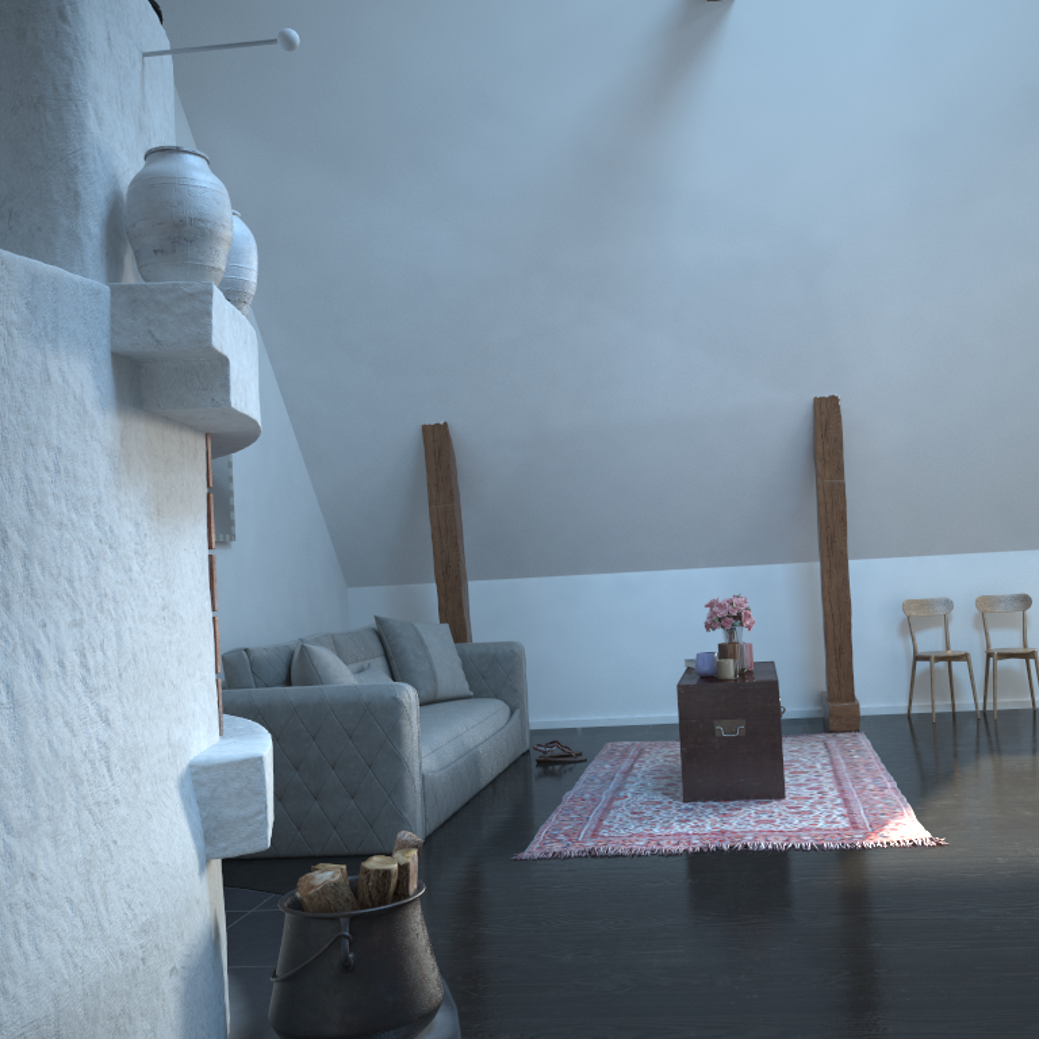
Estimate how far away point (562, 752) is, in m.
6.191
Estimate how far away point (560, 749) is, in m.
6.350
